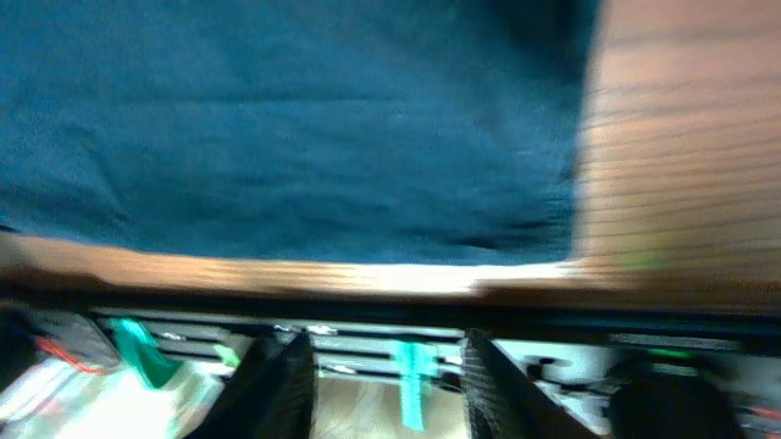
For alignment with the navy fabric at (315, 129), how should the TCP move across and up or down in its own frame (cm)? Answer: left 4 centimeters; up 3 centimeters
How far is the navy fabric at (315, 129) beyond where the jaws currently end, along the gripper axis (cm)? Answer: approximately 12 centimeters
